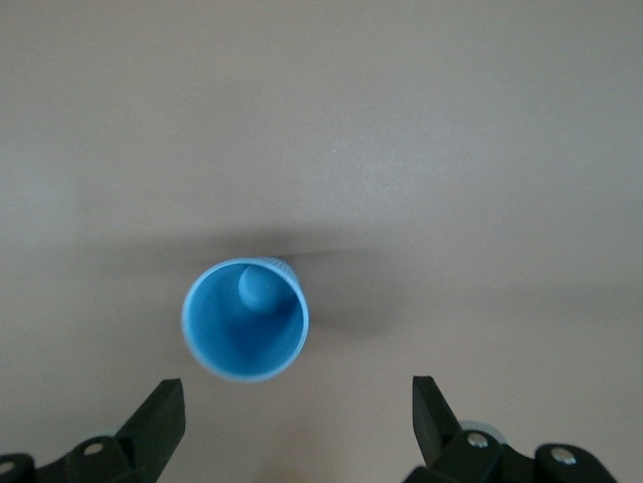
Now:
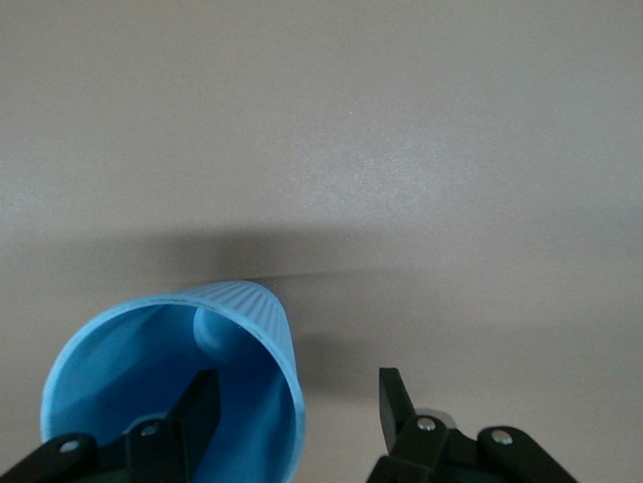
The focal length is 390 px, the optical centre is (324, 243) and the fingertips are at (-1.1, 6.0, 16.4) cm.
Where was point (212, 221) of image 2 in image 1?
[249, 221]
